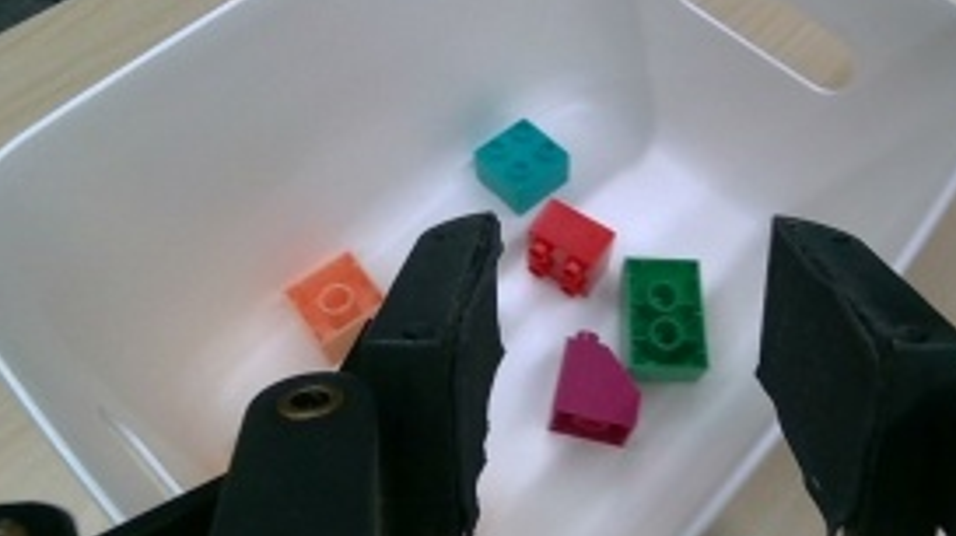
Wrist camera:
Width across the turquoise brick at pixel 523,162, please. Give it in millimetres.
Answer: 35 mm
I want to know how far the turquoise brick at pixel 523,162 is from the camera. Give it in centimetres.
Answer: 33.8 cm
